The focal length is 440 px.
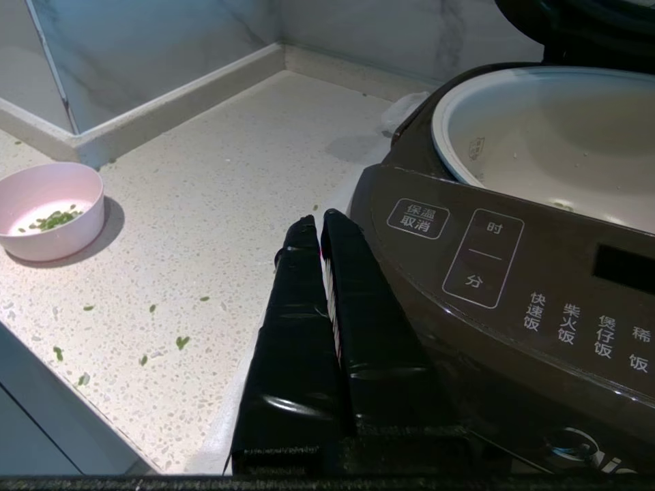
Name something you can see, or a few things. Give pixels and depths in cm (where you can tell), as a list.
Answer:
- pot [589, 137]: 38.8 cm
- cooker [534, 273]

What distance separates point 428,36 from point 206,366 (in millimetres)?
537

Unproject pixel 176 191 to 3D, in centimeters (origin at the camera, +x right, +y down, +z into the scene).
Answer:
(-17.5, -6.3, 49.8)

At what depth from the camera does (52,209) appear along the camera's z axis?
0.456 metres

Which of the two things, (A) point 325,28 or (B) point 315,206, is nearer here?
(B) point 315,206

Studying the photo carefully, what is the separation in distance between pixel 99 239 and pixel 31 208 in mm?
92

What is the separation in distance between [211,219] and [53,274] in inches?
6.39

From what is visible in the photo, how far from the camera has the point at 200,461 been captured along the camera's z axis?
0.288 m

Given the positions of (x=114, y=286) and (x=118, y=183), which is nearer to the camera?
(x=114, y=286)

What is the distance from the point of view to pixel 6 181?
425 millimetres

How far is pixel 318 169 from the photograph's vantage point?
54.5cm

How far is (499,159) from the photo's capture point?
397 mm

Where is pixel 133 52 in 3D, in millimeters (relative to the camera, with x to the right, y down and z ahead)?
(-236, -236, 517)

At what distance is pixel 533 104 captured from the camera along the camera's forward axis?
14.69 inches

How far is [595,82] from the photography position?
357 mm

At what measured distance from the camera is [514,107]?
369mm

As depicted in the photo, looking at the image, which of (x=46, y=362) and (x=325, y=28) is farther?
(x=325, y=28)

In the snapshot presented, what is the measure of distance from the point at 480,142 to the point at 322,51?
444 mm
